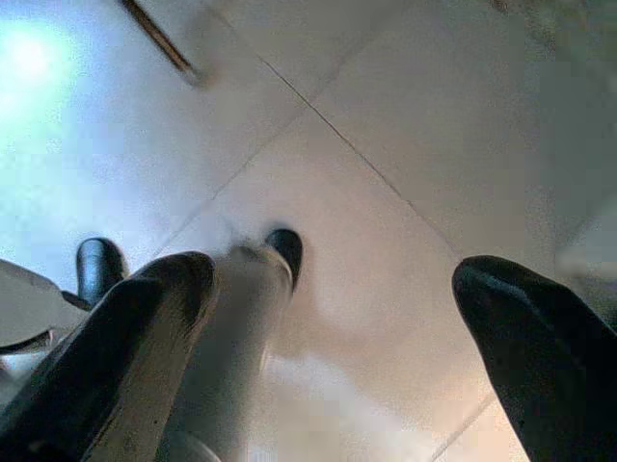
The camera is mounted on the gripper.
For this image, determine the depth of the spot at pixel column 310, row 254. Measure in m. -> The camera is 0.63 meters from the spot at pixel column 310, row 254.
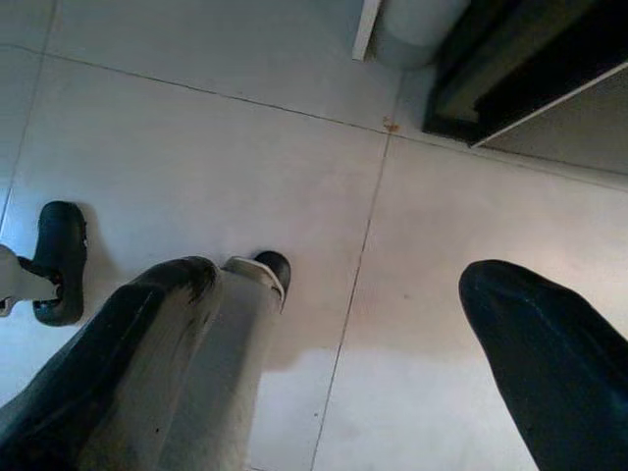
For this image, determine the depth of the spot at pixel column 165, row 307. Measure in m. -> The camera is 0.07 meters from the spot at pixel column 165, row 307.
